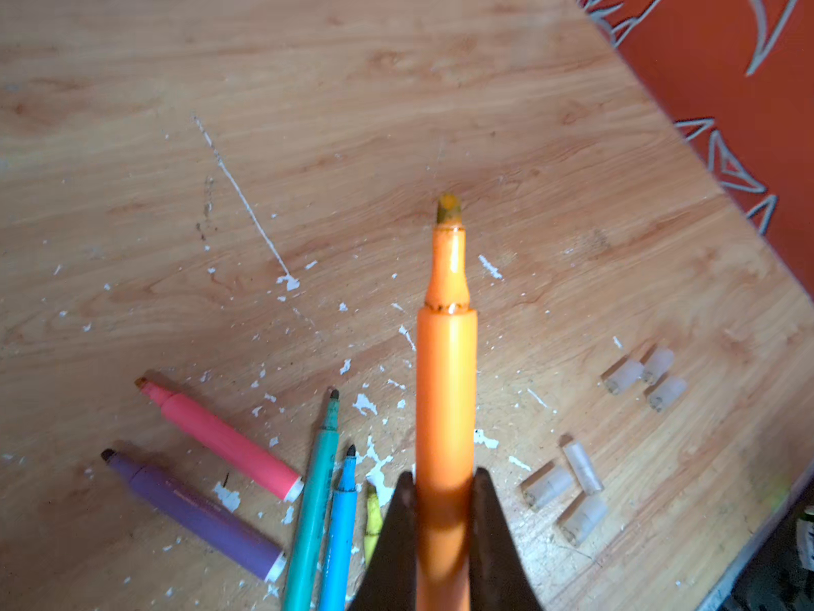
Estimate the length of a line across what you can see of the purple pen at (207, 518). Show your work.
Real size ≈ 12.4 cm
Opposite edges: (105, 449), (282, 570)
Size in the image = √((282 - 105)² + (570 - 449)²) = 214 px
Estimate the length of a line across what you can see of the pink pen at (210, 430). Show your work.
Real size ≈ 12.4 cm
Opposite edges: (136, 379), (299, 493)
Size in the image = √((299 - 136)² + (493 - 379)²) = 199 px
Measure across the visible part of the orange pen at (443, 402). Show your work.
Real size ≈ 1.4 cm
Opposite edges: (416, 402), (475, 403)
Size in the image = √((475 - 416)² + (403 - 402)²) = 59 px
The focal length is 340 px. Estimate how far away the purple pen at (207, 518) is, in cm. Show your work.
Depth = focal length × real size / size in the image = 340 × 12.4 / 214 = 19.7 cm
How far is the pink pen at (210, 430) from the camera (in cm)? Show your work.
Depth = focal length × real size / size in the image = 340 × 12.4 / 199 = 21.2 cm
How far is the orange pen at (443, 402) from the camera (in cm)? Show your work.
Depth = focal length × real size / size in the image = 340 × 1.4 / 59 = 8.1 cm
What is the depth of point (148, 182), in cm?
27.5
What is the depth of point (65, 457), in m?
0.20
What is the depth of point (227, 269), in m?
0.27
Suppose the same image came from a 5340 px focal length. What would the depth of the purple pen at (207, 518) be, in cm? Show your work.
Depth = focal length × real size / size in the image = 5340 × 12.4 / 214 = 309.4 cm
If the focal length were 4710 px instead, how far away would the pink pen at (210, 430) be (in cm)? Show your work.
Depth = focal length × real size / size in the image = 4710 × 12.4 / 199 = 293.5 cm
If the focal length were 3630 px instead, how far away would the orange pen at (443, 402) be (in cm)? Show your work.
Depth = focal length × real size / size in the image = 3630 × 1.4 / 59 = 86.1 cm
